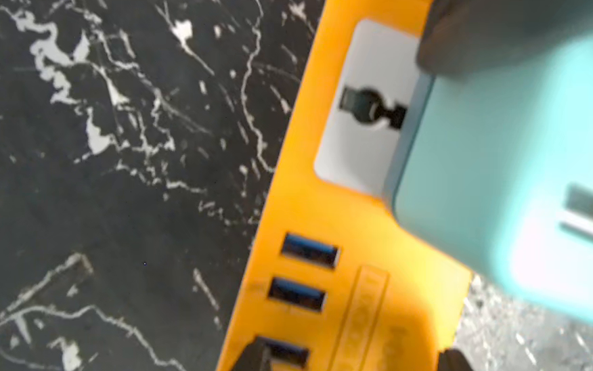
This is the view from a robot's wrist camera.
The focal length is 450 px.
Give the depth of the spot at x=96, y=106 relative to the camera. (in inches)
5.0
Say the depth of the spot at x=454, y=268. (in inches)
3.7
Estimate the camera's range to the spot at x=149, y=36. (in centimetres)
12.3
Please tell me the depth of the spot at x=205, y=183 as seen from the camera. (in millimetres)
129
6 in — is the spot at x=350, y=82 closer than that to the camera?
yes
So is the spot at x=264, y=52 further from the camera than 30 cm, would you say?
no
